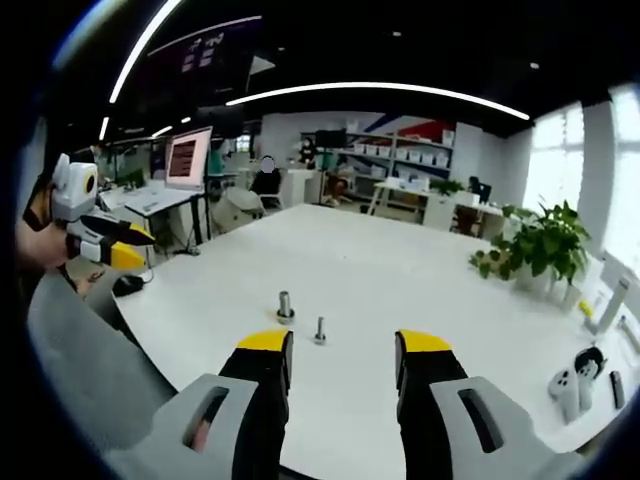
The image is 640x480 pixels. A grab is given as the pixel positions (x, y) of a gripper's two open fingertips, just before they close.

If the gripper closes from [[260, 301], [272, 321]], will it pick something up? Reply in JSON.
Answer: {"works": false, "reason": "misses"}

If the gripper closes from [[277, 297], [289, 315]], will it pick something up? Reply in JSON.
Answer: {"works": true}

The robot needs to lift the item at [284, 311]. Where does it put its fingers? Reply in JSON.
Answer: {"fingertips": [[272, 310], [295, 301]]}

